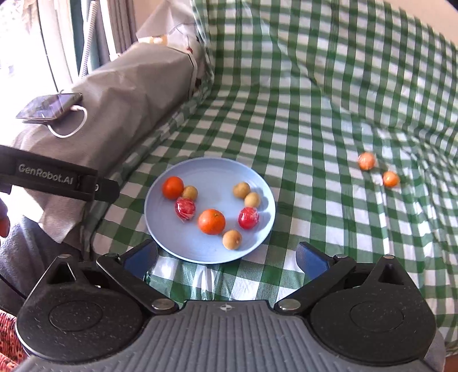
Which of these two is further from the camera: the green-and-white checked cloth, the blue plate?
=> The green-and-white checked cloth lies farther out.
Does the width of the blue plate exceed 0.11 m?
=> yes
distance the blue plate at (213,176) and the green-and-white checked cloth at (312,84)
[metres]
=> I'd say 0.396 m.
